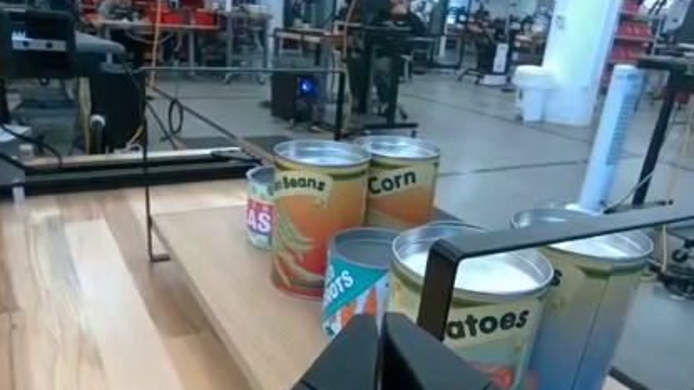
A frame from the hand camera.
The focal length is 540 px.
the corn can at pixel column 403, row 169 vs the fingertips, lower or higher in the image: Higher
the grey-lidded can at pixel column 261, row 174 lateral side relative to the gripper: Left
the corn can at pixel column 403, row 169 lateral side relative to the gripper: Right
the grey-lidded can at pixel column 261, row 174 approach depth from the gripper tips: 37 cm
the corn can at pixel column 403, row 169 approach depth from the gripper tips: 28 cm
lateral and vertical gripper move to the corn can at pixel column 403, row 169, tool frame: 4 cm right and 3 cm down
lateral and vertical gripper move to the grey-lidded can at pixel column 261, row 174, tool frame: 7 cm left and 5 cm down
